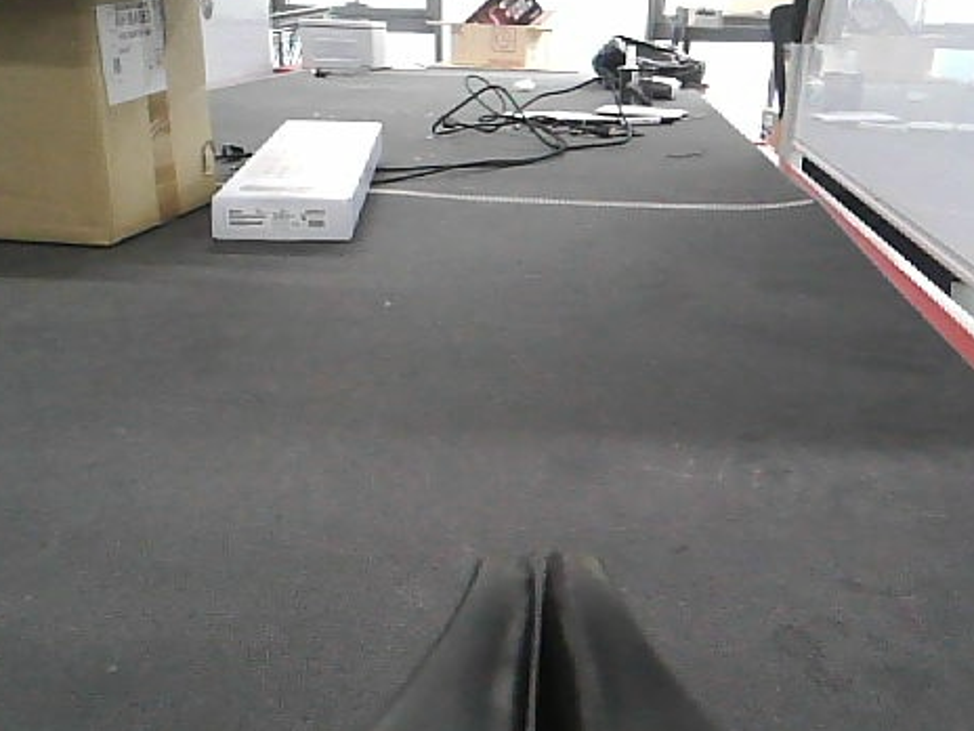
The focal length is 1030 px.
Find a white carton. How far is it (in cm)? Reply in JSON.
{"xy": [301, 190], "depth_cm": 107.4}
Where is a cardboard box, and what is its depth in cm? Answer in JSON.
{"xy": [40, 112], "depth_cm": 95.6}
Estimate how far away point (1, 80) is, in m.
0.947
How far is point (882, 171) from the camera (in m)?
1.198
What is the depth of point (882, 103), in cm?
120.6
